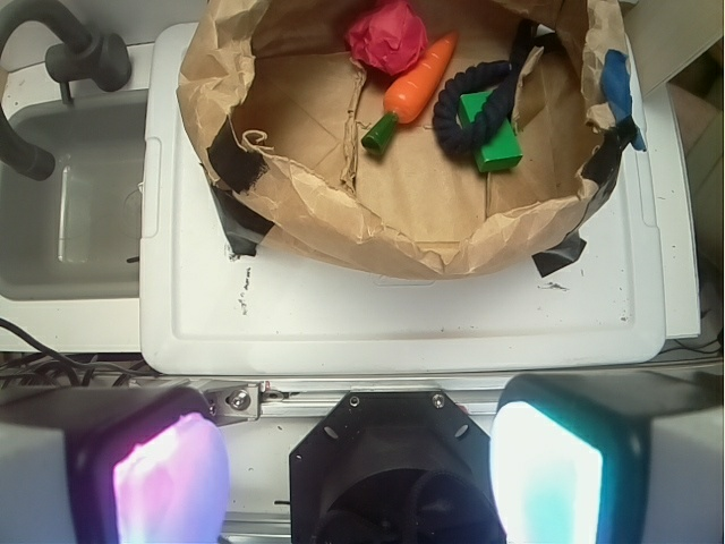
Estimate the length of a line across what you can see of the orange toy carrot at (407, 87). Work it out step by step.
Physical size ≈ 2.8 cm
Edge pixels: (398, 78), (425, 103)
Size in pixels = sqrt((425 - 398)^2 + (103 - 78)^2) = 37 px
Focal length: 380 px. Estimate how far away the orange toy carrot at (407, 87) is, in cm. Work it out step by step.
Depth = focal length * physical size / size in pixels = 380 * 2.8 / 37 = 28.8 cm
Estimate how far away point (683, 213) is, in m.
0.300
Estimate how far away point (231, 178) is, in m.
0.192
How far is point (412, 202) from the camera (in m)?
0.289
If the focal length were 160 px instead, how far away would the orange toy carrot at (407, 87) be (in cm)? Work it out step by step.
Depth = focal length * physical size / size in pixels = 160 * 2.8 / 37 = 12.1 cm
